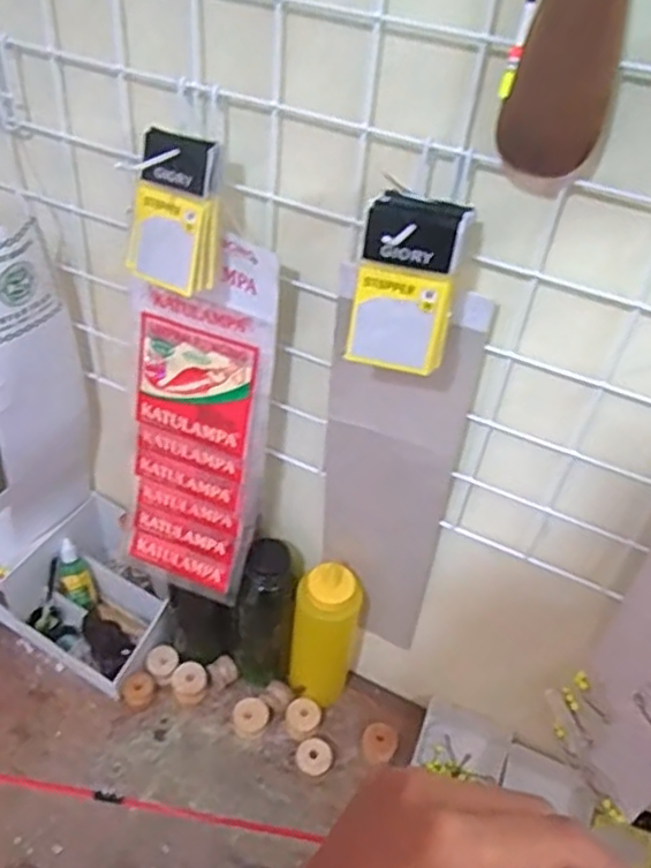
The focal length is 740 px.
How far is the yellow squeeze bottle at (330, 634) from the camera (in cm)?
72.1
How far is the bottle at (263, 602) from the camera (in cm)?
73.5
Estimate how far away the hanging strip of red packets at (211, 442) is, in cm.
60.6
